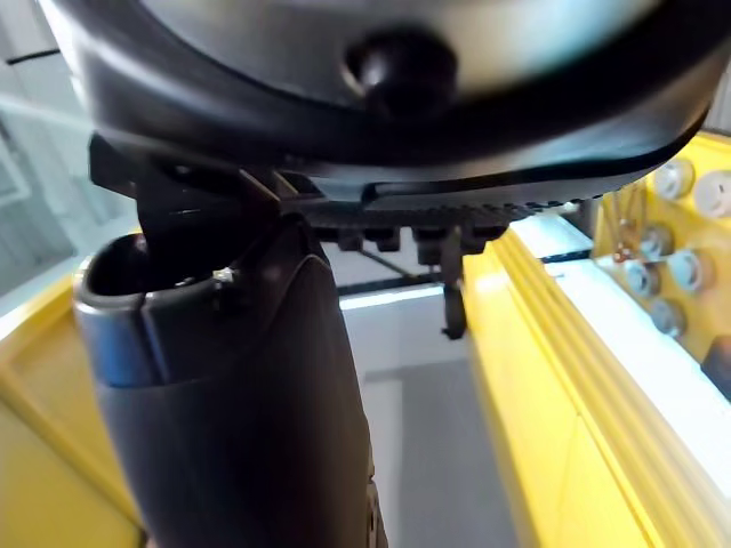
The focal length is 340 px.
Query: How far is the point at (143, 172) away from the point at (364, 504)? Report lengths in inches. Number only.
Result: 3.7
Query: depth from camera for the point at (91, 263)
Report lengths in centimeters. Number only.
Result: 6.5
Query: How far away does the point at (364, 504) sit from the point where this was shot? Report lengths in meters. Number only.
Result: 0.091
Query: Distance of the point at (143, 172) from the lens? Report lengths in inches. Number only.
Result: 2.5
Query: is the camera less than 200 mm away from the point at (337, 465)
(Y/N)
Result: Y
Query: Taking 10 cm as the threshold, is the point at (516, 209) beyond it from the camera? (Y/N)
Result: N
